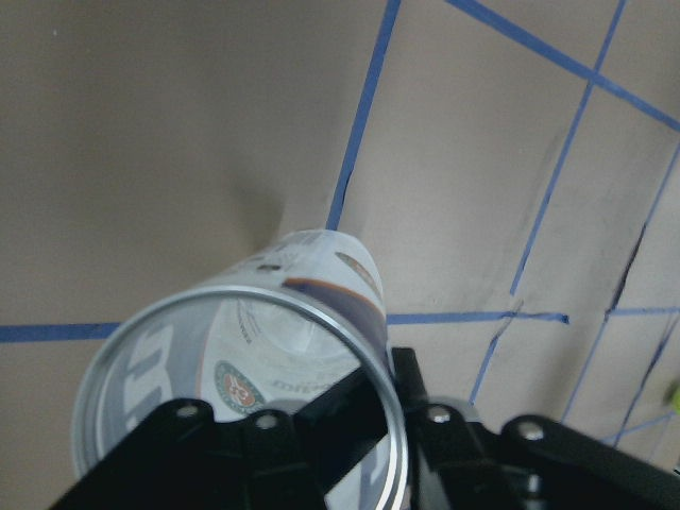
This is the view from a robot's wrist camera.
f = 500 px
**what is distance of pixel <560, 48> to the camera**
Estimated at 0.397 meters.

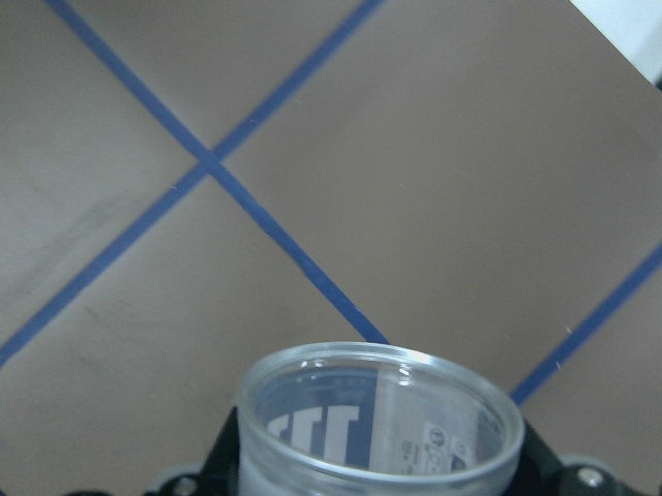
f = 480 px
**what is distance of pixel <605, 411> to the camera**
Estimated at 0.302 meters.

